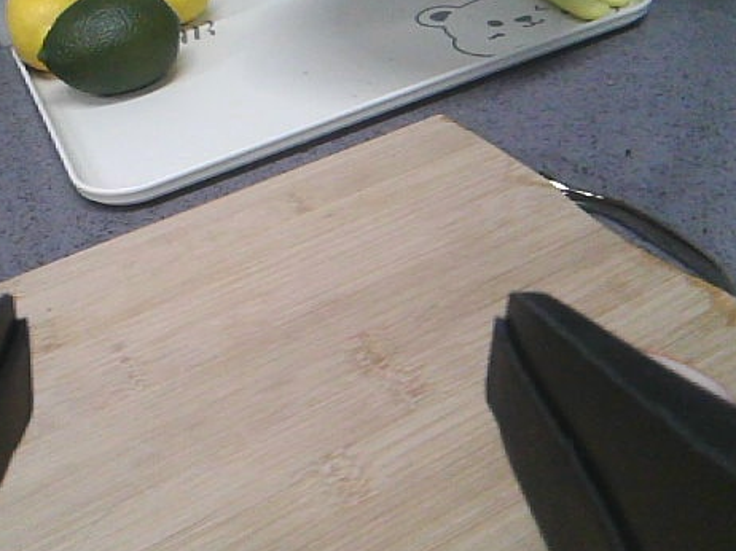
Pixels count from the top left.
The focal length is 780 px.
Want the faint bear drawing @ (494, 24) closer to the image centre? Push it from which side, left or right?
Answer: right
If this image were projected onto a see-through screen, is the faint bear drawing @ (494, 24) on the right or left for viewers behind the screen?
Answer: left
